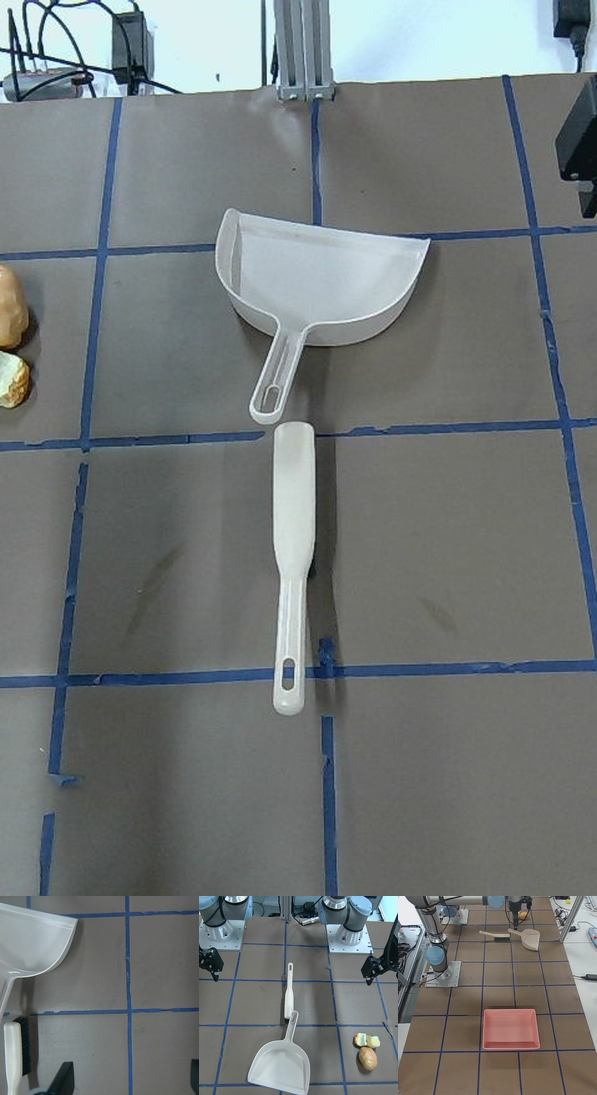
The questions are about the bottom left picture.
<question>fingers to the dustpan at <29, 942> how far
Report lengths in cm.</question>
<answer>about 42.9 cm</answer>
